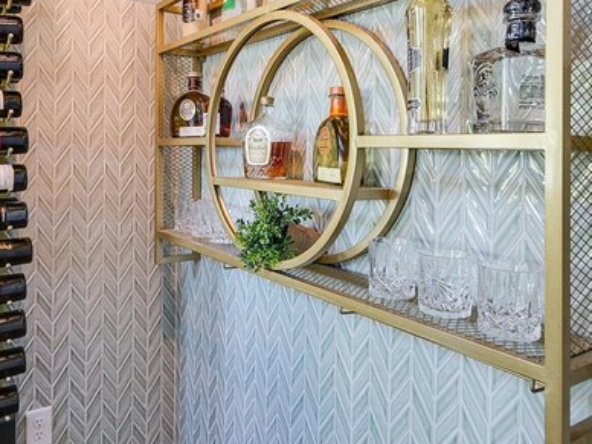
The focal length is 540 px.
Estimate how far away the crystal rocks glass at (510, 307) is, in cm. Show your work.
Opposite edges: (508, 261), (508, 343)
Actual span ≈ 12.0 cm
Span in pixels = 343 - 261 = 82 px
Depth = focal length × actual span / span in pixels = 540 × 12.0 / 82 = 79.0 cm
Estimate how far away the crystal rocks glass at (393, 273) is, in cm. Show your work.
Opposite edges: (393, 238), (393, 301)
Actual span ≈ 11.5 cm
Span in pixels = 301 - 238 = 63 px
Depth = focal length × actual span / span in pixels = 540 × 11.5 / 63 = 98.6 cm
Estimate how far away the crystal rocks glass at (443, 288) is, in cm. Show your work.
Opposite edges: (447, 249), (447, 320)
Actual span ≈ 11.6 cm
Span in pixels = 320 - 249 = 71 px
Depth = focal length × actual span / span in pixels = 540 × 11.6 / 71 = 88.2 cm
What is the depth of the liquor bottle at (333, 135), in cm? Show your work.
Opposite edges: (337, 86), (328, 183)
Actual span ≈ 20.3 cm
Span in pixels = √((337 - 328)² + (183 - 86)²) = 97 px
Depth = focal length × actual span / span in pixels = 540 × 20.3 / 97 = 113.0 cm
